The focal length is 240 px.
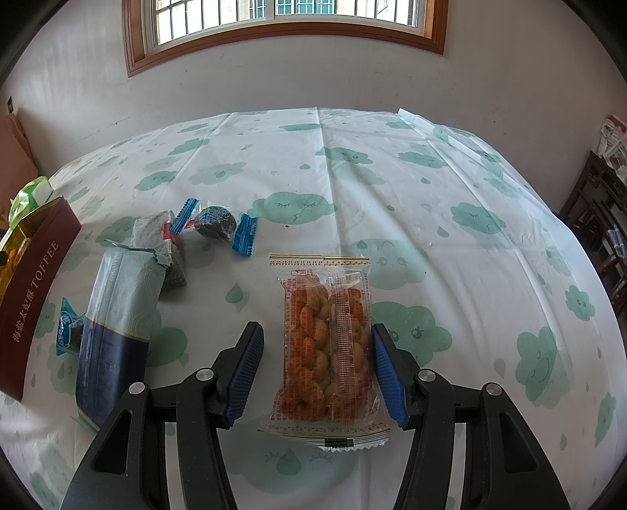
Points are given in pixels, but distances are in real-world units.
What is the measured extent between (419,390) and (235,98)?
121.4 centimetres

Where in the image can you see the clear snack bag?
(327, 337)

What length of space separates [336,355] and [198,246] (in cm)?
13.0

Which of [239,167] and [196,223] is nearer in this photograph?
[196,223]

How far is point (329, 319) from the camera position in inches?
4.40

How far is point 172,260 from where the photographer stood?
12.9cm

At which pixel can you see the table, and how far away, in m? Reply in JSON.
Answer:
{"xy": [431, 196], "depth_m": 0.216}

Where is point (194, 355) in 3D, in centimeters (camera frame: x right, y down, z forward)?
(-6.6, 5.0, 11.6)

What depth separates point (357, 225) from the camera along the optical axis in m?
0.184

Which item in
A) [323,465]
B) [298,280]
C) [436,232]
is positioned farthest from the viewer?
[436,232]

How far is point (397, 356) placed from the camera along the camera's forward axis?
8.7cm

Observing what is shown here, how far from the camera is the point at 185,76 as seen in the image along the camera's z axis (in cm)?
75.6

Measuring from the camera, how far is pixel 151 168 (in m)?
0.268

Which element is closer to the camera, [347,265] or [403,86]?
[347,265]

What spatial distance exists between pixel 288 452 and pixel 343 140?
0.337 m

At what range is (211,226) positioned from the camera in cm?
15.2

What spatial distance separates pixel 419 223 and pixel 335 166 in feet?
0.368

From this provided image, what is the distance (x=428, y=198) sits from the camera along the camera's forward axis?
214 millimetres

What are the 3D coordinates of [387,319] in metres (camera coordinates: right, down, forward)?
(0.043, 0.031, 0.133)
